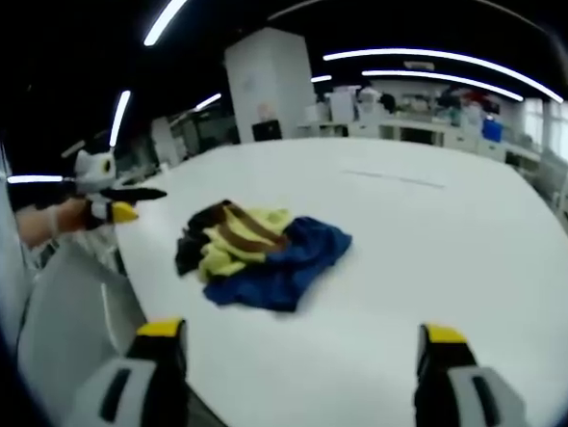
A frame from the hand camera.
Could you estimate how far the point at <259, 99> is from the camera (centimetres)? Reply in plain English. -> The range from the camera to the point at <259, 99> is 269.0 cm.
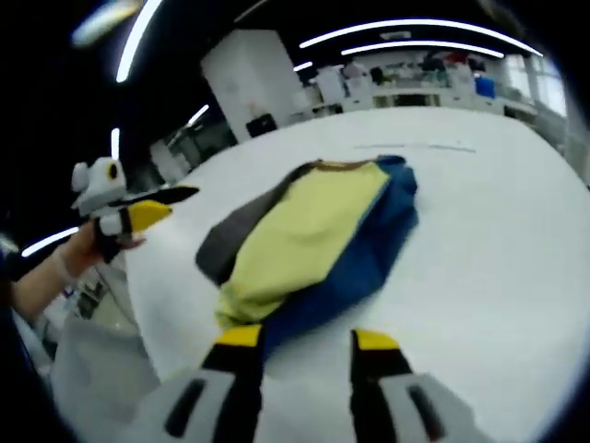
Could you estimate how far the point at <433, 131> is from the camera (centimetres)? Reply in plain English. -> The range from the camera to the point at <433, 131> is 37.1 cm.
